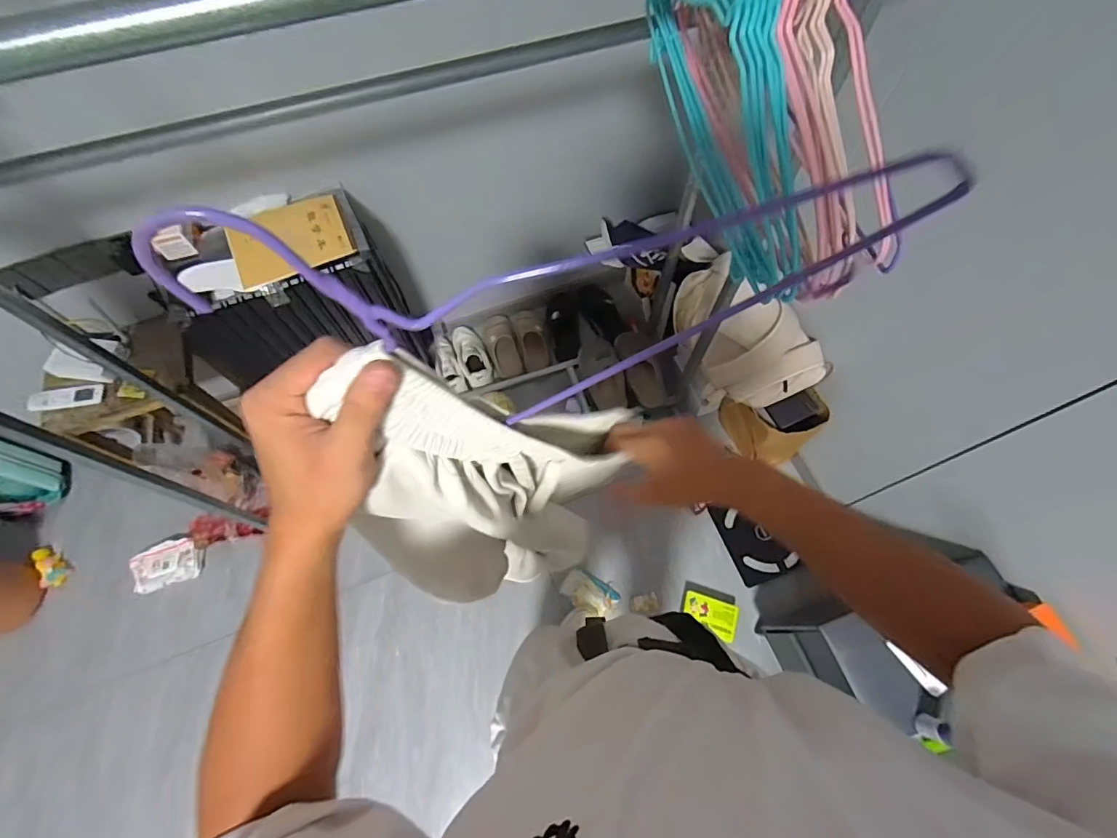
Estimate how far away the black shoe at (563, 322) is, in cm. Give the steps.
Edges: (561, 291), (564, 362)
Physical span parallel to the image plane ≈ 26.9 cm
Span in pixels = √((564 − 561)² + (362 − 291)²) = 71 px
Focal length ≈ 480 px
Distance from the camera = focal length × physical span ÷ span in pixels = 480 × 26.9 ÷ 71 = 181.9 cm
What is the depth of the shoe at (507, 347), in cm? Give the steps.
Edges: (492, 317), (513, 377)
Physical span parallel to the image plane ≈ 24.2 cm
Span in pixels = √((513 − 492)² + (377 − 317)²) = 64 px
Distance from the camera = focal length × physical span ÷ span in pixels = 480 × 24.2 ÷ 64 = 181.5 cm
